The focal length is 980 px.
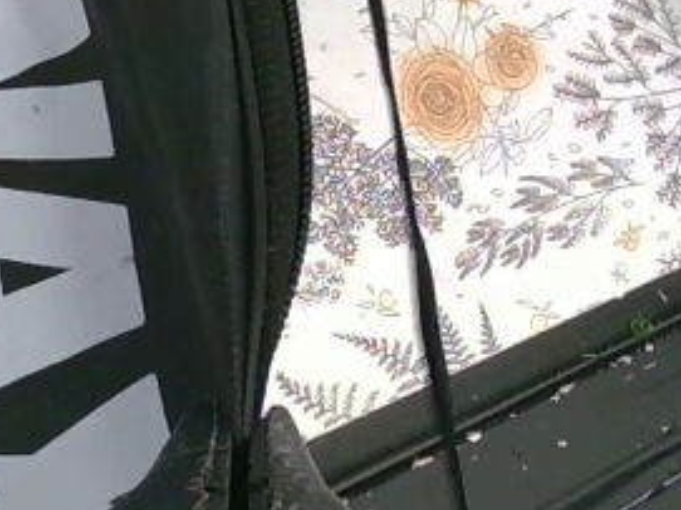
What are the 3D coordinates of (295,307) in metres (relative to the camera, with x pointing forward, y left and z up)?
(0.377, 0.018, -0.021)

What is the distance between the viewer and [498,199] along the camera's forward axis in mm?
425

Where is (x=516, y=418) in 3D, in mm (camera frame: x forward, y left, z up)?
(412, -72, -68)

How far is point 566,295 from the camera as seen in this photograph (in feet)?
1.420

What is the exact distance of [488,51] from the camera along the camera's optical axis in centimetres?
43.4

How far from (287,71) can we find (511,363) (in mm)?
284

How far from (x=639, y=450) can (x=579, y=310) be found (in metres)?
0.067

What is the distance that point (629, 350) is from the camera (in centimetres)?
44.5

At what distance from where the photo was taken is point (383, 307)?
0.393 metres

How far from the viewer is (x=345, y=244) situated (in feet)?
1.278

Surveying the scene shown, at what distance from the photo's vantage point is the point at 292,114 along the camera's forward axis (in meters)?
0.151

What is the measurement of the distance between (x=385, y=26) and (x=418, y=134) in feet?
0.153

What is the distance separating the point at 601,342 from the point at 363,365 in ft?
0.388

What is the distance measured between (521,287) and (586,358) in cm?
4.4

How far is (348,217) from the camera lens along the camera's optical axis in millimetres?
392

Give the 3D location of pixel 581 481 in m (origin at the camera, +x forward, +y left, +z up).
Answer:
(0.421, -0.102, -0.096)

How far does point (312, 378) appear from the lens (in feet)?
1.231
